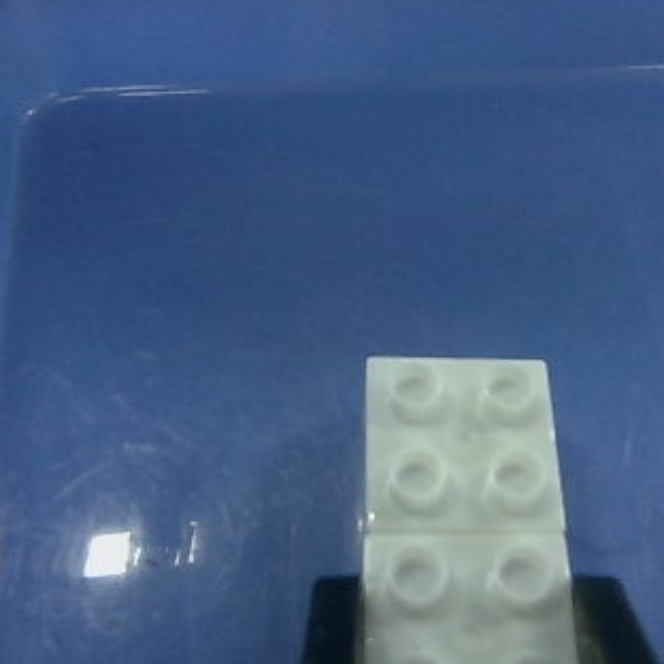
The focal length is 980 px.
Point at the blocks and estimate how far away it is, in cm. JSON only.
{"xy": [465, 454], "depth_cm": 16.4}
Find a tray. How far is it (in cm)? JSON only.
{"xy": [133, 196], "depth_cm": 21.5}
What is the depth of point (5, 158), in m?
0.22
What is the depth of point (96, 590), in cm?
16.4
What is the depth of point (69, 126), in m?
0.23
